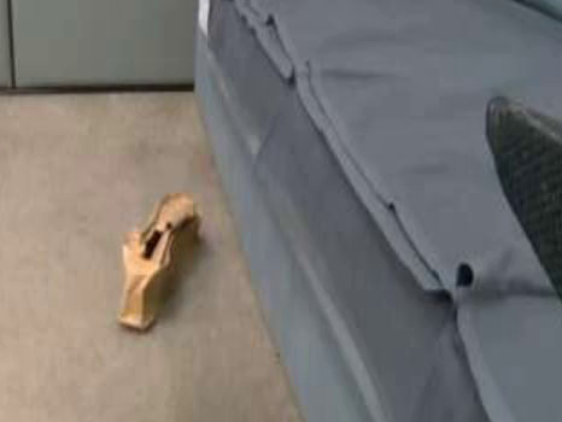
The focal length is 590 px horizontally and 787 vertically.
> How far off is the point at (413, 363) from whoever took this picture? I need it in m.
approx. 0.357m
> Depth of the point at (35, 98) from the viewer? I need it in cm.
approx. 119.1cm
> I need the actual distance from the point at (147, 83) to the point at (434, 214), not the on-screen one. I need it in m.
approx. 1.003m
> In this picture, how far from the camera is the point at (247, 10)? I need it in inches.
approx. 26.8in
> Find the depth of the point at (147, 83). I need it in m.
approx. 1.281m
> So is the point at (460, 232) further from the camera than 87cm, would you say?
no
